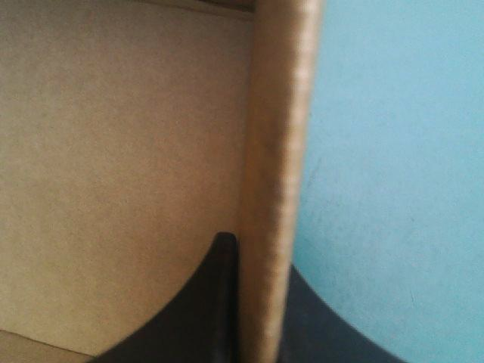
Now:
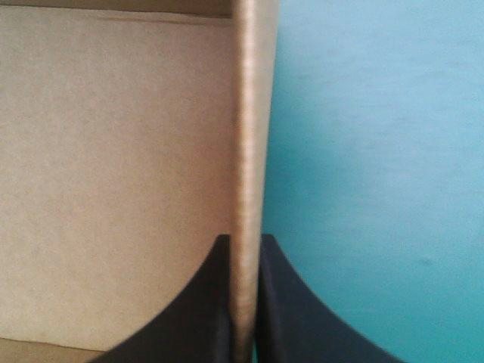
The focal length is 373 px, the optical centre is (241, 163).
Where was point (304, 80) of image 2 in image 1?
[435, 213]
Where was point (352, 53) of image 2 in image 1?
[469, 202]
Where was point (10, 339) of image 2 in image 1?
out of view
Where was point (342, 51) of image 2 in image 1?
[463, 200]
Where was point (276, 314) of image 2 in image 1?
on the gripper
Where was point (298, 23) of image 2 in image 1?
[435, 178]
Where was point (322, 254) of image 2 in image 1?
[437, 345]
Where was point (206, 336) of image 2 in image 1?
on the gripper
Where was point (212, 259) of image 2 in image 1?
on the gripper
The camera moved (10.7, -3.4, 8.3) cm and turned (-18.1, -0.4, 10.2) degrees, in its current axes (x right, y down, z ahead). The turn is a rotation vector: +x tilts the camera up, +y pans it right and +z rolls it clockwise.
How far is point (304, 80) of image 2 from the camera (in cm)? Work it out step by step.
In image 1: (435, 213)
Lens distortion: small
Corrected for the turn = (435, 213) rotated by (18.1, 0.4, -10.2) degrees = (438, 58)
Parallax in x = 438 - 304 = 134 px
Pixels from centre = 438 - 241 = 197 px
Depth = (focal length * move right - pixels from centre * move ahead) / parallax = (373 * 10.7 - 197 * 8.3) / 134 = (3991.1 - 1635.1) / 134 = 2356 / 134 = 17.6 cm
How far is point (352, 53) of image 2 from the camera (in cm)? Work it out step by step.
In image 1: (469, 202)
Lens distortion: small
Corrected for the turn = (469, 202) rotated by (18.1, 0.4, -10.2) degrees = (473, 40)
Parallax in x = 473 - 352 = 121 px
Pixels from centre = 473 - 241 = 232 px
Depth = (focal length * move right - pixels from centre * move ahead) / parallax = (373 * 10.7 - 232 * 8.3) / 121 = (3991.1 - 1925.6) / 121 = 2065.5 / 121 = 17.1 cm
